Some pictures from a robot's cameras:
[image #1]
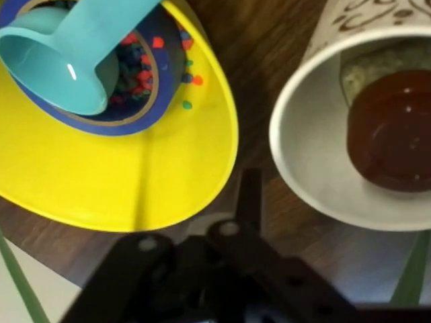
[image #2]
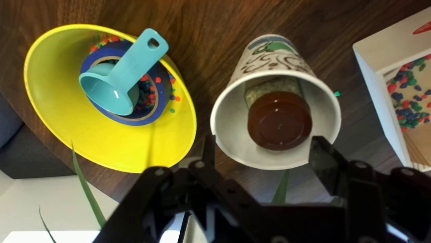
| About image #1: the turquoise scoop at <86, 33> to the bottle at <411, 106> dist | 14 centimeters |
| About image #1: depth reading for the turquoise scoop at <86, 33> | 22 centimeters |
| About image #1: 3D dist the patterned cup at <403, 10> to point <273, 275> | 10 centimeters |
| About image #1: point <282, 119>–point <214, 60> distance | 6 centimeters |
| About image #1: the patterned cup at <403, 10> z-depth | 15 centimeters |
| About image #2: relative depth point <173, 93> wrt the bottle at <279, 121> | 13 centimeters |
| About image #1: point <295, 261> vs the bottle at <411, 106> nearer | Point <295, 261> |
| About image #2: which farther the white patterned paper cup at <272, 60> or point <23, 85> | Point <23, 85> |
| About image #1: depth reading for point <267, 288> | 9 centimeters |
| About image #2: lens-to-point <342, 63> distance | 25 centimeters |
